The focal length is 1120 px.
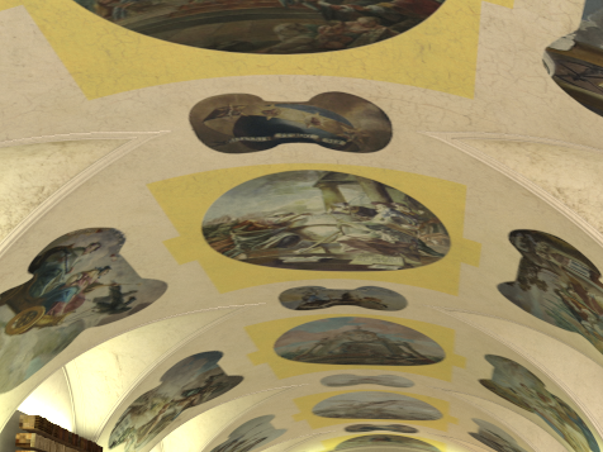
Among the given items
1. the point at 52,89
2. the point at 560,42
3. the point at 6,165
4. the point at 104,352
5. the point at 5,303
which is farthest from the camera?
the point at 104,352

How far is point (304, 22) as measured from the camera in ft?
37.6

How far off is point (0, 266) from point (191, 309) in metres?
5.54

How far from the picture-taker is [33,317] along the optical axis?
679 inches

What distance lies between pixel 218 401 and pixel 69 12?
17294 millimetres

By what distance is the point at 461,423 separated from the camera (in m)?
31.9

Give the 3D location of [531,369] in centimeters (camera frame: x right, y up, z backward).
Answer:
(455, -282, -2192)

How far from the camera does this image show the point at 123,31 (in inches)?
456

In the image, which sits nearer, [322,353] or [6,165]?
[6,165]

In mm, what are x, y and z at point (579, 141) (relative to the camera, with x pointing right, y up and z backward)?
(2961, 900, -12006)

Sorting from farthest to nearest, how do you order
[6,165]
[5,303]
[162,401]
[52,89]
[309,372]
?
1. [309,372]
2. [162,401]
3. [5,303]
4. [6,165]
5. [52,89]

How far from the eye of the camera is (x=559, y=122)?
11858mm

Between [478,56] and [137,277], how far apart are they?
27.8 feet

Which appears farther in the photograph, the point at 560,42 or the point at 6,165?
the point at 6,165

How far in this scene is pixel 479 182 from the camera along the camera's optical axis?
47.1ft

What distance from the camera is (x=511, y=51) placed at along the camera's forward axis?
10964 mm

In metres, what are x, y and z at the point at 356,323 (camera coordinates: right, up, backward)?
(1.13, -2.00, -22.98)

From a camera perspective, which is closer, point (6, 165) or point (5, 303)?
point (6, 165)

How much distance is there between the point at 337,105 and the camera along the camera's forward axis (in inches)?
520

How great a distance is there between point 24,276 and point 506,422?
16238mm

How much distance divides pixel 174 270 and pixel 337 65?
7027 mm

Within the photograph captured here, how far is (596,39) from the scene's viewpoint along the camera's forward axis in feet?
33.1

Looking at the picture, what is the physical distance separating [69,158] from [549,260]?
670 centimetres
